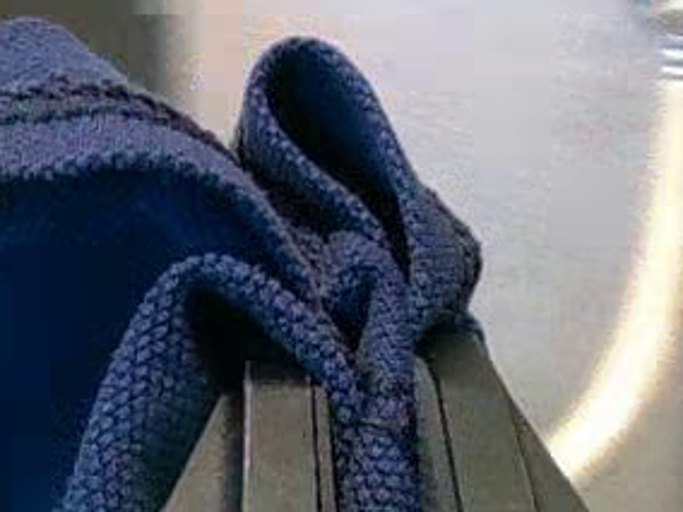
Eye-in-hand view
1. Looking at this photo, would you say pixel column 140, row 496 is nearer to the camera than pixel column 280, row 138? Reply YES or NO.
YES.
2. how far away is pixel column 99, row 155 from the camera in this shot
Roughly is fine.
Roughly 89 mm.
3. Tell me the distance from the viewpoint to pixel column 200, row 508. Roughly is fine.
Roughly 72 mm.
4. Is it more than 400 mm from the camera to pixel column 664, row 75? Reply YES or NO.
YES.
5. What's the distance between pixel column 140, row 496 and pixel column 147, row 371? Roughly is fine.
Roughly 10 mm.
